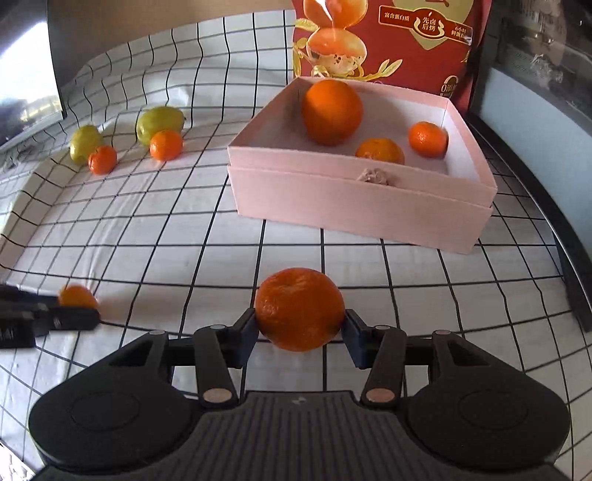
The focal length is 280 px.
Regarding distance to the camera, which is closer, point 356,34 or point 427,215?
point 427,215

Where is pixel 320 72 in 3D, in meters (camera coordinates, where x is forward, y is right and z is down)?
(0.311, 0.028, -0.236)

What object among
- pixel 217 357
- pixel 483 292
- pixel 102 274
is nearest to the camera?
pixel 217 357

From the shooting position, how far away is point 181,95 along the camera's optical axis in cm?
34.0

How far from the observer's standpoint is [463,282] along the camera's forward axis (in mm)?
181

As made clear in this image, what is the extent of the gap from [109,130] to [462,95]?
534 mm

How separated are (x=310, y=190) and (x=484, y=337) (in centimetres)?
16.3

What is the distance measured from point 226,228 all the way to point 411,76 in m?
0.278

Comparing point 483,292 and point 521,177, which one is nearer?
point 483,292

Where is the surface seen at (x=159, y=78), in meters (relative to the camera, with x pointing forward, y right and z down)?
(0.331, -0.220, -0.270)

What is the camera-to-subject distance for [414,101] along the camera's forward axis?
0.278m

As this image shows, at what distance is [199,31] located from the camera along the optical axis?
1.046 feet

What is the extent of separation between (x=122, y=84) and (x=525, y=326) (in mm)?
608

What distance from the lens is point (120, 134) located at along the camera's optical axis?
13.69 inches

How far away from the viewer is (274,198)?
0.207m

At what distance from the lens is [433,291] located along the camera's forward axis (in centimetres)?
17.9

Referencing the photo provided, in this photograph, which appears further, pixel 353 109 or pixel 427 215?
pixel 353 109

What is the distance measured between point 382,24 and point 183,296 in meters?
0.347

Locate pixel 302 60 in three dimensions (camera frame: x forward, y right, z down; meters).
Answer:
(0.316, 0.005, -0.263)

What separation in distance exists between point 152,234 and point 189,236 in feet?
0.131

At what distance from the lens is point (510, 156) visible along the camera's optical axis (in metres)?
0.244

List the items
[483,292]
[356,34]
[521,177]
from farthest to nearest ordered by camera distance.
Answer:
[356,34] → [521,177] → [483,292]

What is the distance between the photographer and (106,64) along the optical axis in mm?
330
